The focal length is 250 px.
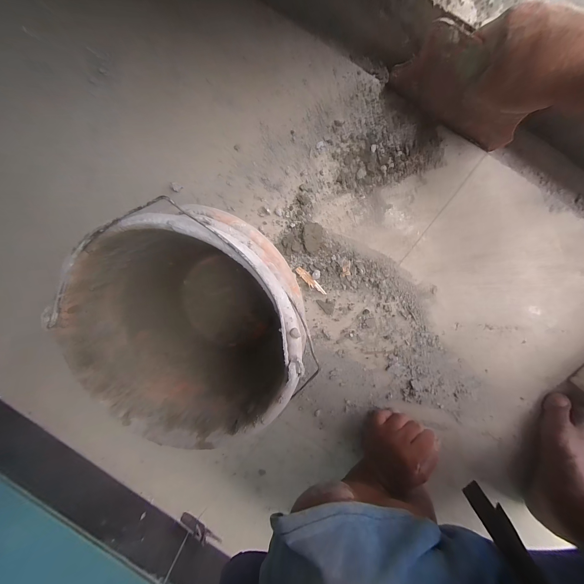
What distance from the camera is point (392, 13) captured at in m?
0.289

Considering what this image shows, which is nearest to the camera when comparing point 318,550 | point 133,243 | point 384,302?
point 318,550

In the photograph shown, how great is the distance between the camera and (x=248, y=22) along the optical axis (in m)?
0.354

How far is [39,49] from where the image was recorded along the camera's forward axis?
1.290ft

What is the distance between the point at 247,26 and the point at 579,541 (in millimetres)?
845

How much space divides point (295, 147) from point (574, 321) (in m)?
0.501

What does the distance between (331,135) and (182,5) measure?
303mm

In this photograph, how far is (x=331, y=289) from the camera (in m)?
0.422

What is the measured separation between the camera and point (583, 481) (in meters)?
0.368

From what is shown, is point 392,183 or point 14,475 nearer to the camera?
point 392,183

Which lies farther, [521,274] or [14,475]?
[14,475]

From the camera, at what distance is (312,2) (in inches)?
12.70

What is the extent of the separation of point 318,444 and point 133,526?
1.500ft

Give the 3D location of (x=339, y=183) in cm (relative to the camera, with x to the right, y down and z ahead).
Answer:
(7.2, -16.7, 38.2)

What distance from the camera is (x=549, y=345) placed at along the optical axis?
0.388m

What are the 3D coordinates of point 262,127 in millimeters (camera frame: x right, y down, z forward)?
(-44, -251, 379)

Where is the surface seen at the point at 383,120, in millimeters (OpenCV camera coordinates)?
(130, -243, 353)

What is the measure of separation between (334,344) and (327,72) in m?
0.416

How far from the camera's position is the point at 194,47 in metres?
0.380

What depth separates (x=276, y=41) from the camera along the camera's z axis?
0.353 m

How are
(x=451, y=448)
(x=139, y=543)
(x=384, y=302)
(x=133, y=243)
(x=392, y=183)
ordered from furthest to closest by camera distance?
(x=139, y=543)
(x=451, y=448)
(x=384, y=302)
(x=392, y=183)
(x=133, y=243)

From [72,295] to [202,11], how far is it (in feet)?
1.463

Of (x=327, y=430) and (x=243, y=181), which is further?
(x=327, y=430)
